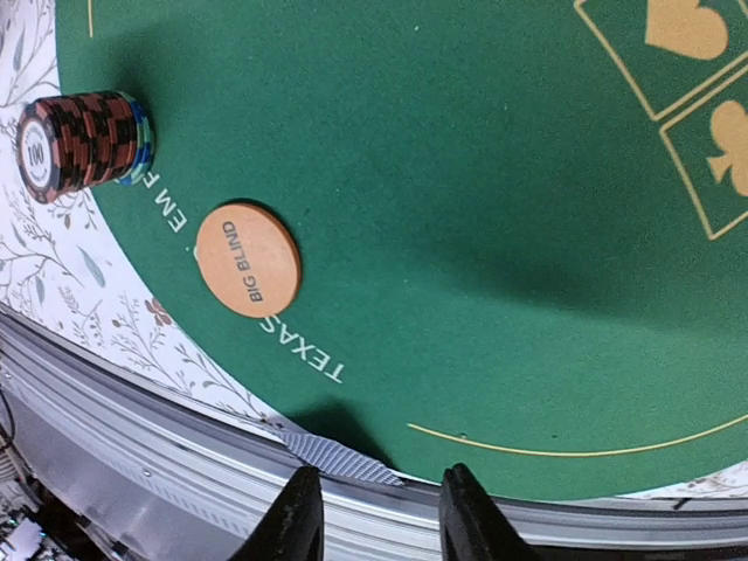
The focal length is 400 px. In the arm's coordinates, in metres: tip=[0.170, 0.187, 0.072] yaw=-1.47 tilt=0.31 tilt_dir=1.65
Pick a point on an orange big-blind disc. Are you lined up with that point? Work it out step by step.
Orange big-blind disc: pixel (248, 251)
Going straight down, the gripper lands at: (429, 348)
Gap right in the image ≈ -0.071 m
Gap up in the image ≈ 0.035 m
Image right, in the arm's axes = (cos(yaw), sin(yaw)) = (cos(-1.47), sin(-1.47)) = (0.101, -0.995)
Image up, in the arm's axes = (-sin(yaw), cos(yaw)) = (0.995, 0.101)
Move = gap right × image right + gap up × image up = -0.071 × (0.101, -0.995) + 0.035 × (0.995, 0.101) = (0.028, 0.074) m
Target = tip + move = (0.170, 0.187) + (0.028, 0.074) = (0.198, 0.261) m
Distance to move = √(0.028² + 0.074²) = 0.079 m
Lined up (within 0.02 m)? 0.079 ≥ 0.02, so no
